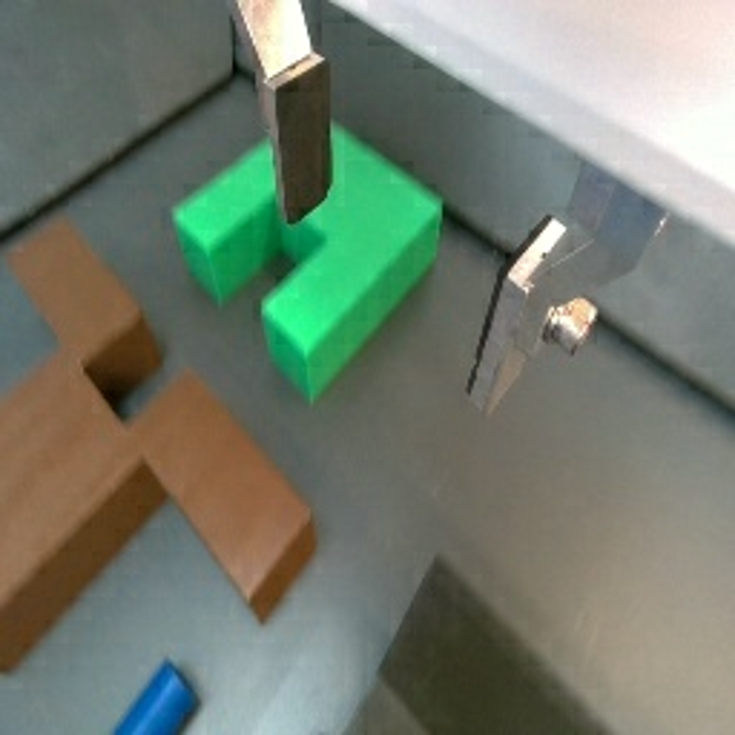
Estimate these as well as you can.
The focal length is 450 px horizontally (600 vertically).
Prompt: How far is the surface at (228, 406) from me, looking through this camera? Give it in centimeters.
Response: 21.4 cm.

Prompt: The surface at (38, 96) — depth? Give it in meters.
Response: 0.261 m.

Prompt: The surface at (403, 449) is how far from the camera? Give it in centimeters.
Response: 20.6 cm.

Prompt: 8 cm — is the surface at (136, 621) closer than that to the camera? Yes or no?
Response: No.

